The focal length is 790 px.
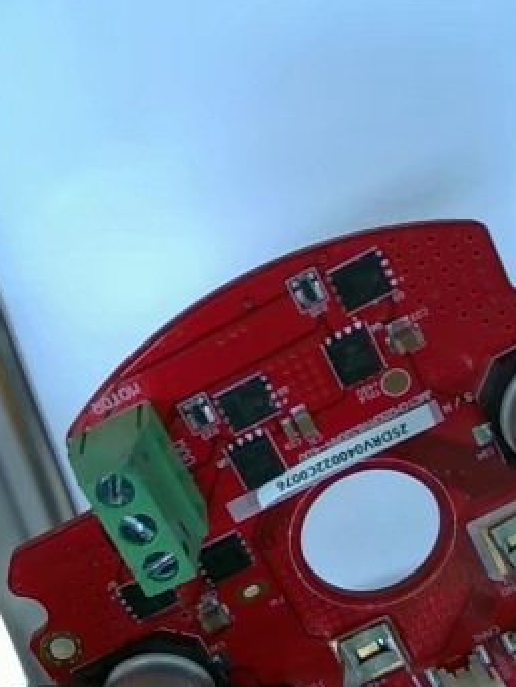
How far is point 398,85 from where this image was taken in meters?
0.152

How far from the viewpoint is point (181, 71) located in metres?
0.143

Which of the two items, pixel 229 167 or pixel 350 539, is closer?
pixel 229 167

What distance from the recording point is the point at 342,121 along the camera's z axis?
152 millimetres

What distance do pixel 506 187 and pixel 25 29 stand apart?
9.8 centimetres

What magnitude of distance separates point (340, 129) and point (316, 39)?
0.017 m

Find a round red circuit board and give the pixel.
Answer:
[452,408]

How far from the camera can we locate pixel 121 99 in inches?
5.61

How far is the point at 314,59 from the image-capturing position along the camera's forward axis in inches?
5.79

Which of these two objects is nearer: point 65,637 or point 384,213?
point 65,637

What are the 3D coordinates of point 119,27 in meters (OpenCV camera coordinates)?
(-0.025, -0.056, 0.138)

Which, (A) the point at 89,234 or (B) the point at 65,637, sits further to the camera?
(A) the point at 89,234

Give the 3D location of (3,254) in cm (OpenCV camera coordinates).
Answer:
(-4.9, -1.7, 14.9)

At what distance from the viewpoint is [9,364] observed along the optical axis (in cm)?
15.6

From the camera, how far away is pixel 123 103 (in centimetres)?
14.3

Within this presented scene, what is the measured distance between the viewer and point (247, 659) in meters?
0.110
